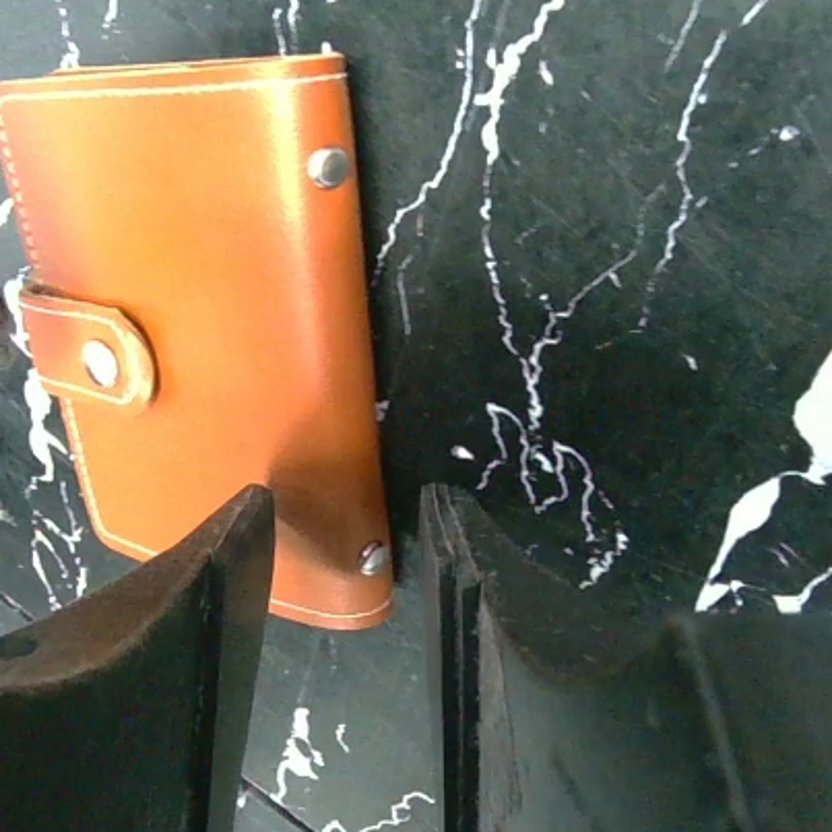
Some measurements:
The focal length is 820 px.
### How far forward until the jaws are level with the card holder near (188, 203), in cm? Roughly is fine. Digits only.
3

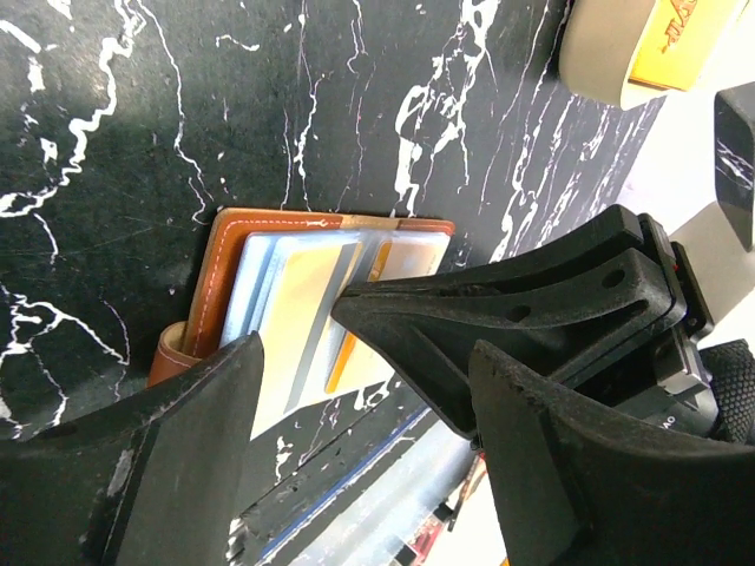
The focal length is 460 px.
### How far forward until the jaws are level with the yellow credit card near (685, 30), in cm? Roughly is fine. Digits only.
25

